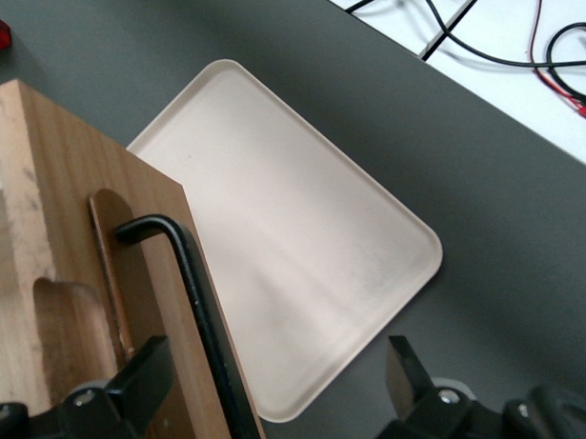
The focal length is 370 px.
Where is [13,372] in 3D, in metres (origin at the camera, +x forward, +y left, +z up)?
(0.251, 0.190, -0.105)

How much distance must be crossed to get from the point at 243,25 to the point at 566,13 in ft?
1.296

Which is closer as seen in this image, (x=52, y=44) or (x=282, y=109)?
(x=282, y=109)

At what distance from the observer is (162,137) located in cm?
48.8

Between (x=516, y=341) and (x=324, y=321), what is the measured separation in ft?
0.641

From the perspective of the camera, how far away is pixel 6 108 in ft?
0.514

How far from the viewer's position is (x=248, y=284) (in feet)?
1.406

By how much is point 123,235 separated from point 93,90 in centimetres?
44.2

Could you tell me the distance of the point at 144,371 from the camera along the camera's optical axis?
11.8cm

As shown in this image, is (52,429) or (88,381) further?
(88,381)

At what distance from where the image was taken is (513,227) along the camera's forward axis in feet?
1.266

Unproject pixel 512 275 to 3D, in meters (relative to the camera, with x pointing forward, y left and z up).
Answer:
(0.378, -0.228, -0.059)

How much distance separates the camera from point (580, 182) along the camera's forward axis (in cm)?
38.1

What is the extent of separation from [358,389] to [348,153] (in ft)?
0.861

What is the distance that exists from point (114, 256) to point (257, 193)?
0.284 metres

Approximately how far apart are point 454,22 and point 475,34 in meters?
0.031

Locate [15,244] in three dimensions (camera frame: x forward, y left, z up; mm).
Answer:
(143, 109, -10)

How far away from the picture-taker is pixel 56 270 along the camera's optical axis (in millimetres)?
139

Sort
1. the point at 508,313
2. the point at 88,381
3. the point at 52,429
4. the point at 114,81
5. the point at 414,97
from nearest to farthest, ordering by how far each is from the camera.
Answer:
the point at 52,429
the point at 88,381
the point at 508,313
the point at 414,97
the point at 114,81

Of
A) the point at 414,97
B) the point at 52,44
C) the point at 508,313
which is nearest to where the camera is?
the point at 508,313

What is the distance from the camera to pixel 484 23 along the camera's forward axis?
1.438ft

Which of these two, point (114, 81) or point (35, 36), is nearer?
point (114, 81)

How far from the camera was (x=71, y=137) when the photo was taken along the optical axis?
0.180 m
